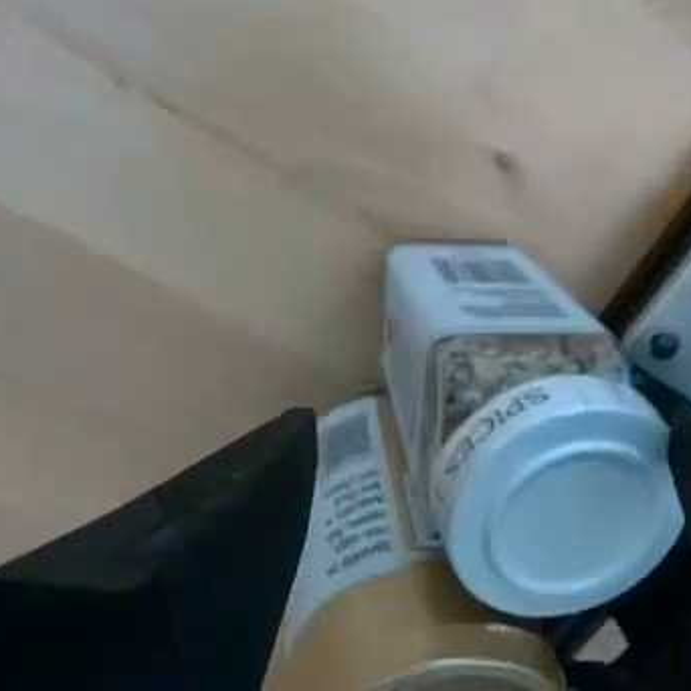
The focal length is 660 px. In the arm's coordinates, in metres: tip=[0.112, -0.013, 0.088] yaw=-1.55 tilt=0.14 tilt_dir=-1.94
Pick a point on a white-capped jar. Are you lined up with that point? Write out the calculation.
White-capped jar: pixel (534, 431)
Where the gripper would land: (500, 420)
Error right in the picture ≈ 0.006 m
Error up in the picture ≈ -0.001 m
Picture right, in the arm's axes = (cos(yaw), sin(yaw)) = (cos(-1.55), sin(-1.55)) = (0.021, -1.000)
Picture up, in the arm's axes = (-sin(yaw), cos(yaw)) = (1.000, 0.021)
Move = error right · picture right + error up · picture up = 0.006 · (0.021, -1.000) + (-0.001) · (1.000, 0.021) = (-0.001, -0.006) m
Goal = tip + move = (0.112, -0.013) + (-0.001, -0.006) = (0.111, -0.019) m
Distance to move = √((-0.001)² + (-0.006)²) = 0.006 m
Lined up (within 0.02 m)? 0.006 < 0.02, so yes
